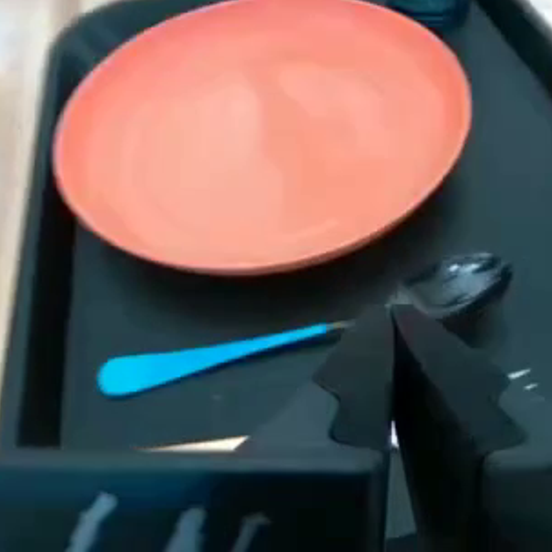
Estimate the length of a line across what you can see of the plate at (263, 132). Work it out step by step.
Actual size ≈ 23.1 cm
Edge pixels: (57, 134), (467, 134)
Size in pixels = 467 − 57 = 410 px
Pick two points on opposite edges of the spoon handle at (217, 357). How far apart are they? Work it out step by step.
Actual size ≈ 10.6 cm
Edge pixels: (99, 381), (314, 338)
Size in pixels = √((314 − 99)² + (381 − 338)²) = 219 px
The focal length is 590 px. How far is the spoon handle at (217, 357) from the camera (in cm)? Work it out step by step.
Distance = focal length × actual size / size in pixels = 590 × 10.6 / 219 = 28.6 cm
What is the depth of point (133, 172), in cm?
34.8
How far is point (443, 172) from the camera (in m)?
0.321
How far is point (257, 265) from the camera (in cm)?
29.0
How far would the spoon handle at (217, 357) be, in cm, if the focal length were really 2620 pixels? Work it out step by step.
Distance = focal length × actual size / size in pixels = 2620 × 10.6 / 219 = 126.8 cm
